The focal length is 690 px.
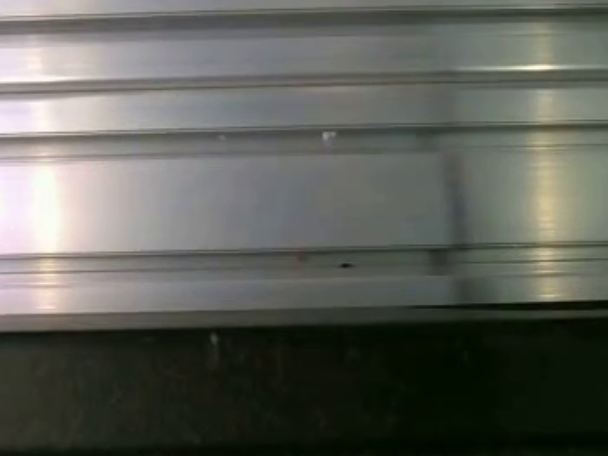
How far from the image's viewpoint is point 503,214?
238 mm

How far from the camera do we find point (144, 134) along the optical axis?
0.24 metres

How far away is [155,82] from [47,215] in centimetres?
6.0

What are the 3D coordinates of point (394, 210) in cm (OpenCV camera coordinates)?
(3.1, -0.6, 23.8)

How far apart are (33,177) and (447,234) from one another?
5.73 inches

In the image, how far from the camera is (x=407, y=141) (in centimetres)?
23.7

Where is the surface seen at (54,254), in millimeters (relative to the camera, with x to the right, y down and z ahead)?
(-87, 9, 238)

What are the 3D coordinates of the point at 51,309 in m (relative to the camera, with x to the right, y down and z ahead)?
(-0.088, 0.028, 0.239)

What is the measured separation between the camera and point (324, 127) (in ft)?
0.78

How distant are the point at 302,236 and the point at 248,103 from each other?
5.0 cm

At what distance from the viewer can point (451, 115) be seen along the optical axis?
236 millimetres

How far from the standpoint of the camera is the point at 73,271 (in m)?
0.24

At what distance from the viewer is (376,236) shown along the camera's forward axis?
0.24 metres

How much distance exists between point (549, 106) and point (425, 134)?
0.04m

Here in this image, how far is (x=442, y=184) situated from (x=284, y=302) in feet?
0.22

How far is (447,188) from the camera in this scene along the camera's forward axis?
23.8 centimetres

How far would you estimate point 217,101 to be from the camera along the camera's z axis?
0.774ft

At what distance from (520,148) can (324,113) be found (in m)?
0.07
